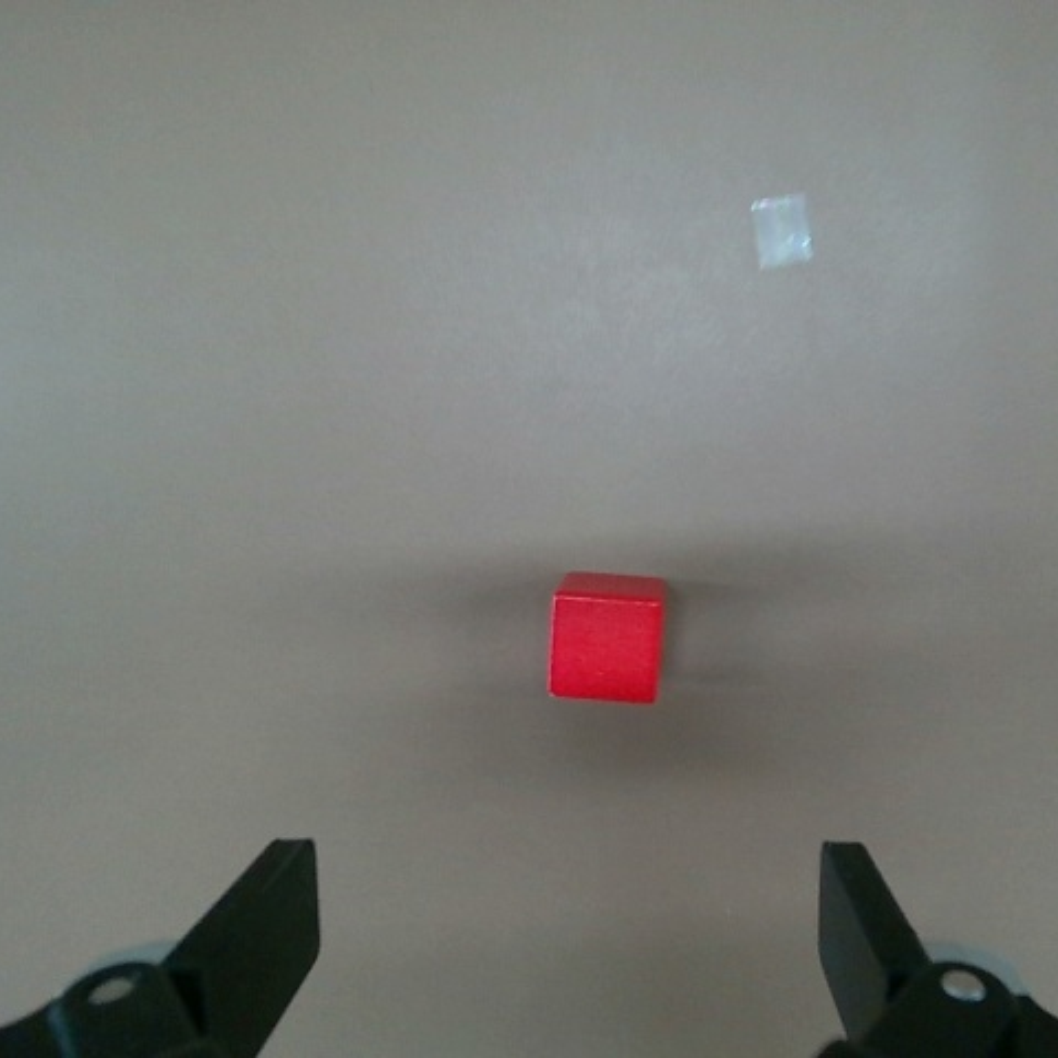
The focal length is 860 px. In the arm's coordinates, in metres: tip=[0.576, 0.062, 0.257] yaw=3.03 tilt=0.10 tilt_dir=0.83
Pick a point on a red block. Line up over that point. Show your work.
Red block: at (605, 633)
Going straight down, the gripper lands at: (630, 597)
Offset right in the picture ≈ -0.010 m
Offset up in the picture ≈ -0.015 m
Picture right, in the arm's axes = (cos(yaw), sin(yaw)) = (cos(3.03), sin(3.03)) = (-0.994, 0.111)
Picture up, in the arm's axes = (-sin(yaw), cos(yaw)) = (-0.111, -0.994)
Move = offset right × picture right + offset up × picture up = -0.010 × (-0.994, 0.111) + (-0.015) × (-0.111, -0.994) = (0.012, 0.014) m
Goal = tip + move = (0.576, 0.062) + (0.012, 0.014) = (0.588, 0.076) m
Distance to move = √(0.012² + 0.014²) = 0.018 m
Lined up before the move (within 0.02 m)? 0.018 < 0.02, so yes
